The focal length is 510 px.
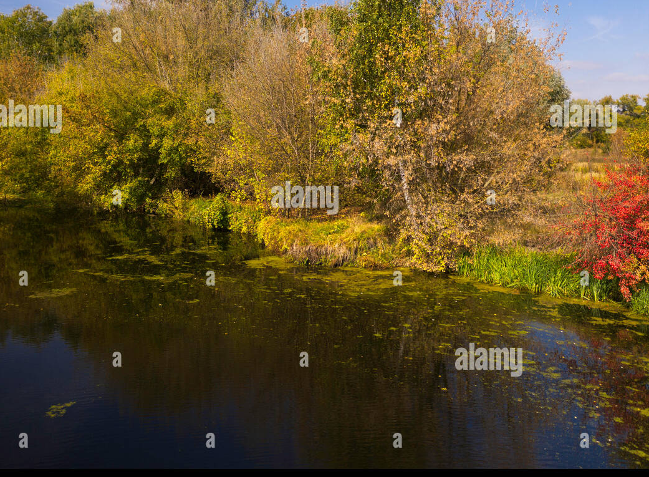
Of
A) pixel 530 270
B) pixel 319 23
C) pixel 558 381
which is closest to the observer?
pixel 558 381

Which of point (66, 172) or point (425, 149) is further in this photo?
point (66, 172)

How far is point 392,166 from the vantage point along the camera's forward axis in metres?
18.6

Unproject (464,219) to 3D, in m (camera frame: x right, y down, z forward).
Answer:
(5.10, -0.72, 18.78)

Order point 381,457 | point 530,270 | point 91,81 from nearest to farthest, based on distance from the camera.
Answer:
point 381,457, point 530,270, point 91,81

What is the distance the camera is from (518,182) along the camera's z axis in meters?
18.8

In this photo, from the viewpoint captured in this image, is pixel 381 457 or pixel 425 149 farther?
pixel 425 149

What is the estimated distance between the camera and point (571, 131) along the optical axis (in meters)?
23.1

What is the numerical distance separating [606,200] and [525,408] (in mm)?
8199

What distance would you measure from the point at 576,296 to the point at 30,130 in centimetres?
3561

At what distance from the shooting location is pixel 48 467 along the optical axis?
7533 millimetres

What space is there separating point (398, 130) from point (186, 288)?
9.38 meters

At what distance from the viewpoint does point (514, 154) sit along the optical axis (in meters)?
18.6

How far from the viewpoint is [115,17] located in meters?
37.7

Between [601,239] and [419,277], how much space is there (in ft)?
19.9

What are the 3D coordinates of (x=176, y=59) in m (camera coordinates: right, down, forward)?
(-9.99, -12.09, 33.64)

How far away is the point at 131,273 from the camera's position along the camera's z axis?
18982 mm

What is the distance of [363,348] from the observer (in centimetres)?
1242

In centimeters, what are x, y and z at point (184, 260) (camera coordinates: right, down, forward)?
(-585, 93, 2103)

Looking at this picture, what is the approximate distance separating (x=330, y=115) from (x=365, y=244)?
5.28 metres

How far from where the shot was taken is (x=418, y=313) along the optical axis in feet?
48.6

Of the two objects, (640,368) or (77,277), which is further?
(77,277)

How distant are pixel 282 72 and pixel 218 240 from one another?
893 centimetres
